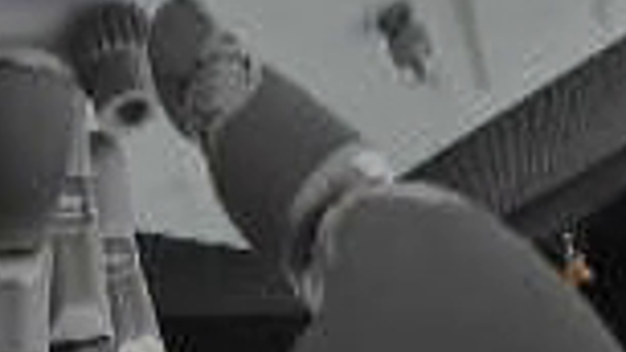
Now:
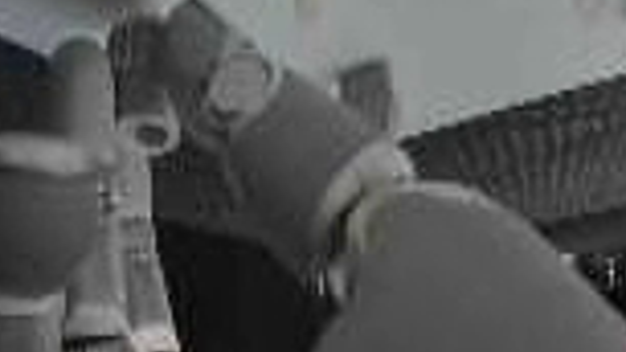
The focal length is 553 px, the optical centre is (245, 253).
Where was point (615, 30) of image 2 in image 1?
[479, 97]
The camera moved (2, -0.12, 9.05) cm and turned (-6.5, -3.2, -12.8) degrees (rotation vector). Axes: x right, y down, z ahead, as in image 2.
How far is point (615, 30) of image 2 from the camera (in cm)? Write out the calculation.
Same point in image 1: (479, 97)
Lens distortion: too large to triangulate
Depth ~ 16.5 cm
